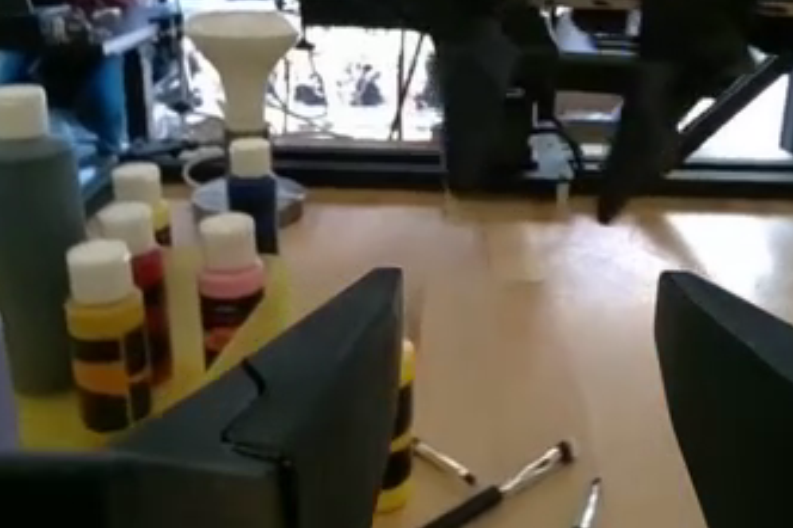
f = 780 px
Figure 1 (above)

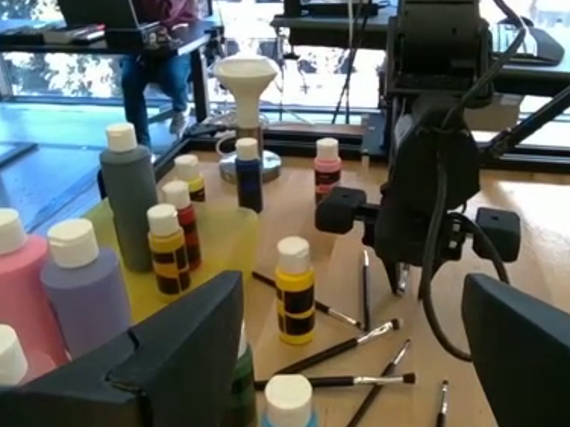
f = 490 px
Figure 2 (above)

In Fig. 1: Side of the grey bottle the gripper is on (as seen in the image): right
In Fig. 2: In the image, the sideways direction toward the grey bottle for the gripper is left.
